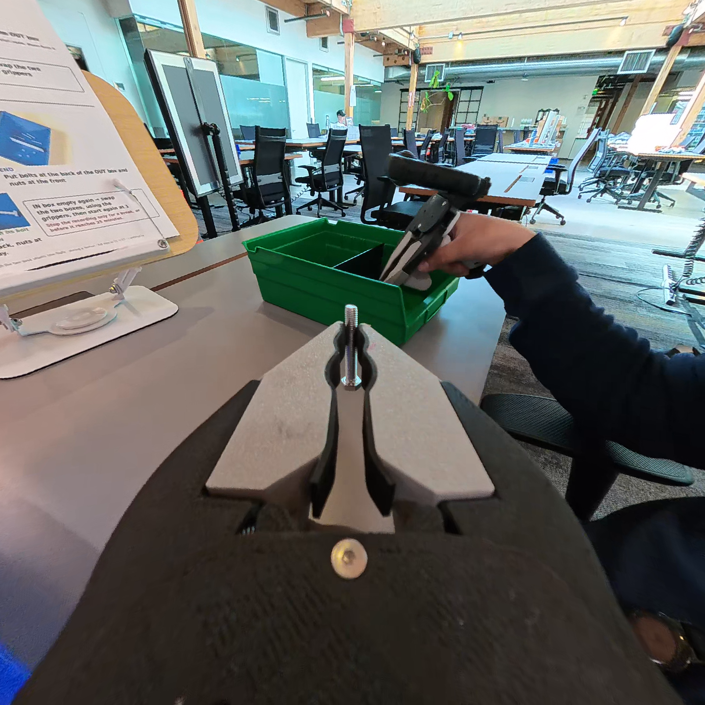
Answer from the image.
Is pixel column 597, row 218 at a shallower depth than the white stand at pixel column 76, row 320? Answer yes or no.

No

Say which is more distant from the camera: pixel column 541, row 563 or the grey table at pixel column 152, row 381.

grey table at pixel column 152, row 381

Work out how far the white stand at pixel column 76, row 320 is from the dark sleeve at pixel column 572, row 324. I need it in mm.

677

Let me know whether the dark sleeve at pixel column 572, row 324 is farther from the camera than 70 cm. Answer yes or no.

No

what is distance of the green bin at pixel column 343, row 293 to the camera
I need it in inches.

15.8

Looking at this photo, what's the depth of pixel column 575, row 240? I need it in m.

3.361

